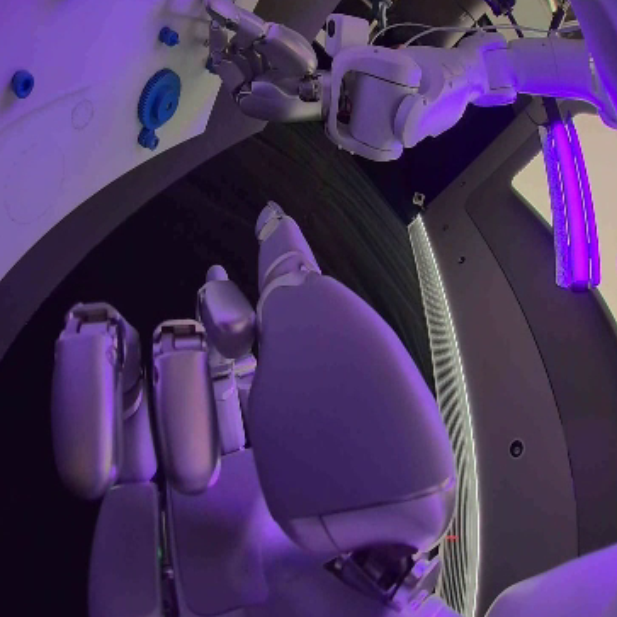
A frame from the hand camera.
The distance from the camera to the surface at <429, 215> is 2688 mm.
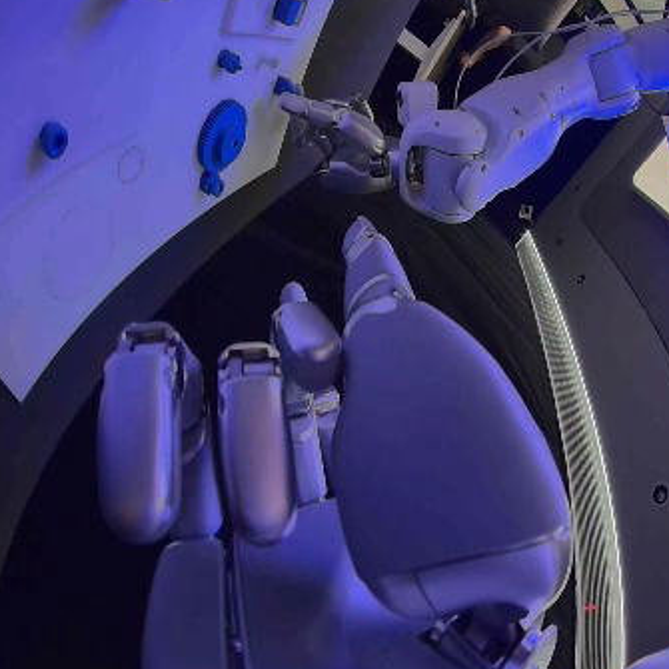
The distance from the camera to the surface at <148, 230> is 215 mm.
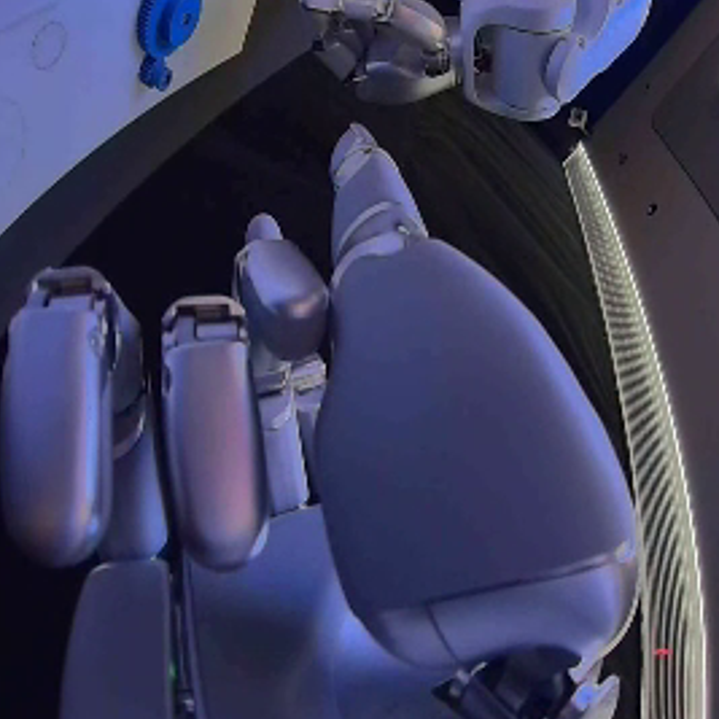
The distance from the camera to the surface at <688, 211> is 1462 mm.
